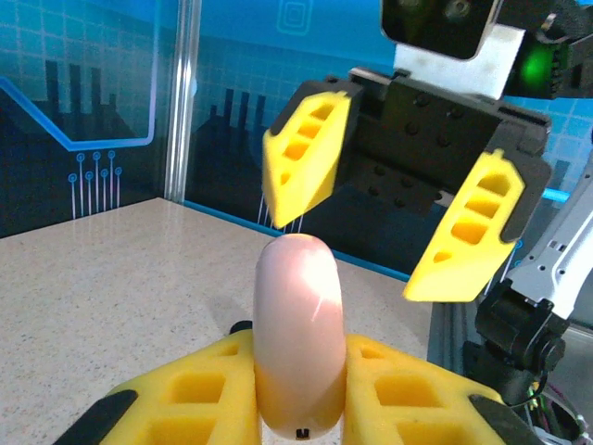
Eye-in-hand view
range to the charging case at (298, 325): 6.8 centimetres
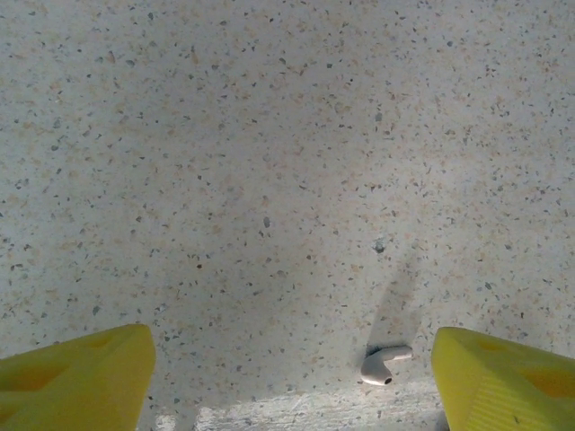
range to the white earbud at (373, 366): 18.4 centimetres
